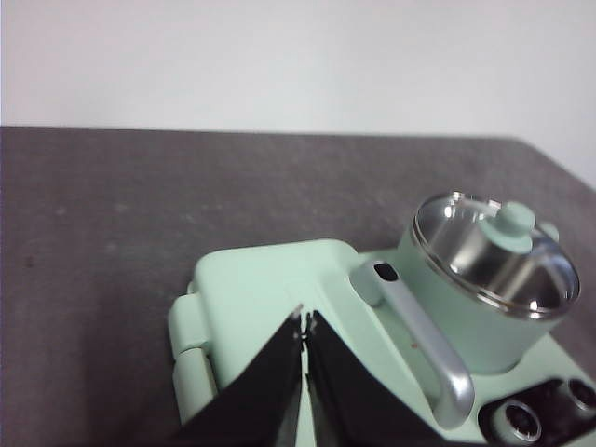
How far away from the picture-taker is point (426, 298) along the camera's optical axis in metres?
0.366

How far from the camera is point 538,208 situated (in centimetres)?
80.2

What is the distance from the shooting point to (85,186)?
1.747 ft

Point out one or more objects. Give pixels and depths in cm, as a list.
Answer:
- hinged cover (270, 298): 35.3 cm

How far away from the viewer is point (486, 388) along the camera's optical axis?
37.7 centimetres

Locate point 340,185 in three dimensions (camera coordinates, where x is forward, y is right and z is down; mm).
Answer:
(690, 58, -62)

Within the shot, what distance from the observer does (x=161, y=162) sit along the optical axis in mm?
613

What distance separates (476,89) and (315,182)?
1.582 ft

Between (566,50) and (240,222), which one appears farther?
(566,50)

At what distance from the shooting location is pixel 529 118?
3.481ft

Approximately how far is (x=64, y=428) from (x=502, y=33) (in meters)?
0.937

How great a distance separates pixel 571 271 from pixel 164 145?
55.2 centimetres

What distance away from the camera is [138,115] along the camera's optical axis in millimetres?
655

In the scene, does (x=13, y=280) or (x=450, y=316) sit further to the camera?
(x=13, y=280)

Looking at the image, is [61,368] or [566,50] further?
[566,50]

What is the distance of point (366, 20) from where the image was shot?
2.312 ft

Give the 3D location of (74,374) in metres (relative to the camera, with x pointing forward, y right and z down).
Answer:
(0.352, -0.192, 0.125)

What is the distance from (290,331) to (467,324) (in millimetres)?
289
